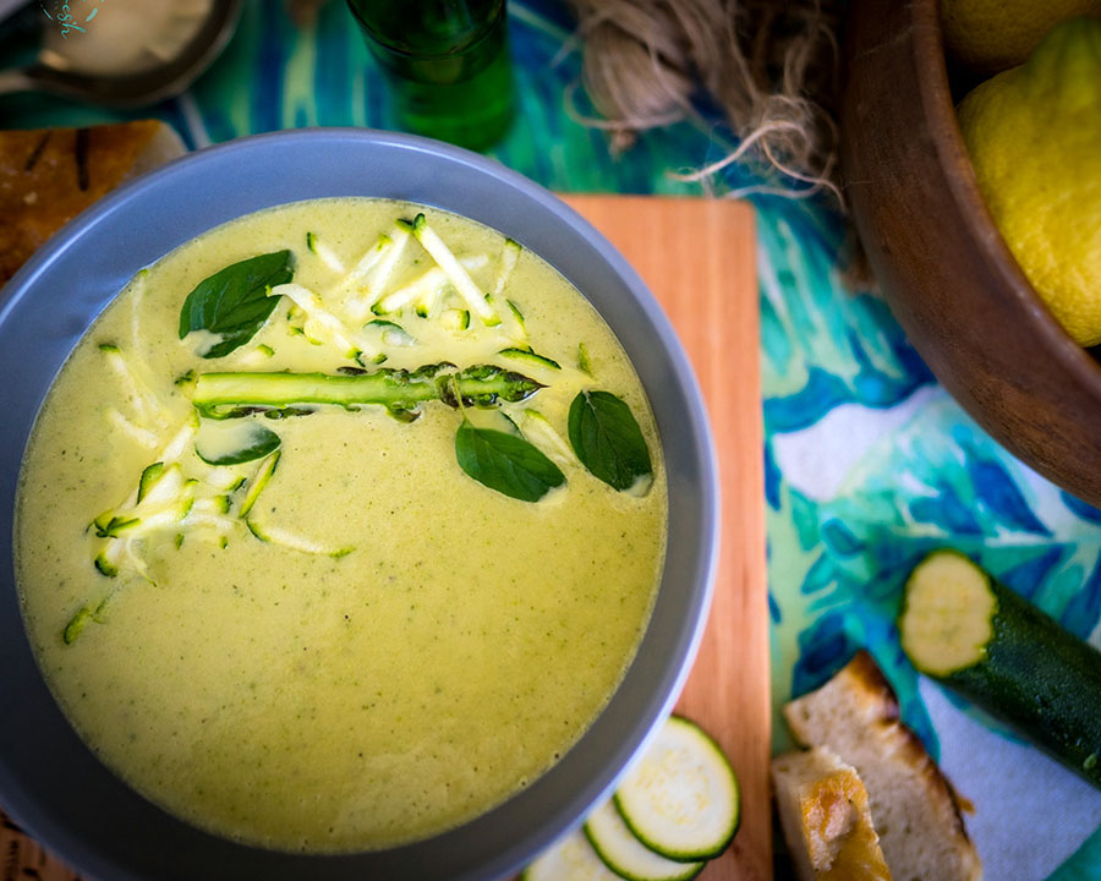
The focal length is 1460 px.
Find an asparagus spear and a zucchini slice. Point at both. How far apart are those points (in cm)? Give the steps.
Asparagus spear: at (356, 388), depth ≈ 36.6 cm
Zucchini slice: at (682, 794), depth ≈ 40.1 cm
Offset across the image ≈ 13.9 cm
Depth offset = 40.1 - 36.6 = 3.5 cm
Total distance = √(offset across the image² + depth offset²) = √(13.9² + 3.5²) = 14.3 cm
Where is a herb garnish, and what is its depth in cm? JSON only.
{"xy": [235, 301], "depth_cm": 37.2}
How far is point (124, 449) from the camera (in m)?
0.37
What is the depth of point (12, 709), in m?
0.36
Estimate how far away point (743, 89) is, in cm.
44.5
